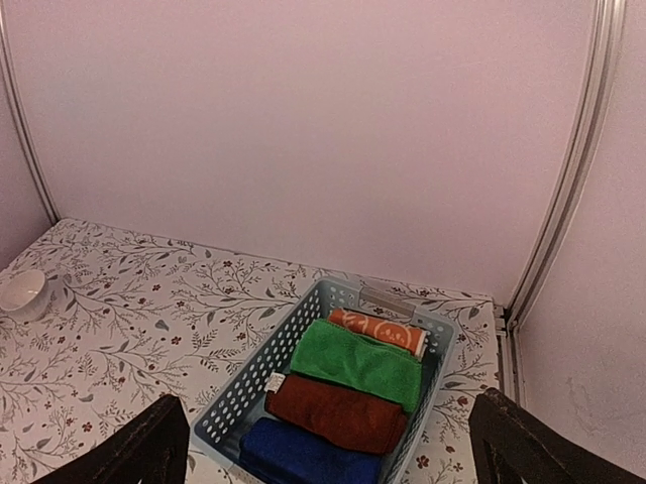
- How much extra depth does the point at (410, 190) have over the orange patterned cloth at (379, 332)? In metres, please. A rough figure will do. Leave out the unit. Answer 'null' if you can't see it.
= 0.07
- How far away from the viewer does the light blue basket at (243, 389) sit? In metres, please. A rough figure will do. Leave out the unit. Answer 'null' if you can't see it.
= 0.37
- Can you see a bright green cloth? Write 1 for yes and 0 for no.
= 1
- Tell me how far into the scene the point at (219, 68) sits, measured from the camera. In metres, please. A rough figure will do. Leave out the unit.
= 0.46
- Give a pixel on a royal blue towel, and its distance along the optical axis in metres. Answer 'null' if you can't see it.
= (303, 456), 0.30 meters
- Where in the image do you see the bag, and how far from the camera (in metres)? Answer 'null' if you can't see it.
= null
